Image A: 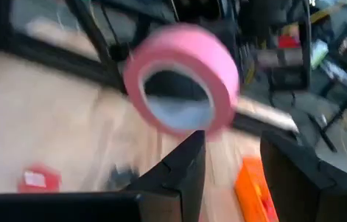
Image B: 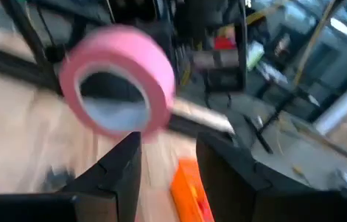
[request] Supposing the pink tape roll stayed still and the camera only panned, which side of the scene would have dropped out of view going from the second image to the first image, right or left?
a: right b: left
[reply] a
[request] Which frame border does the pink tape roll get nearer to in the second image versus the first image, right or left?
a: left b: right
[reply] a
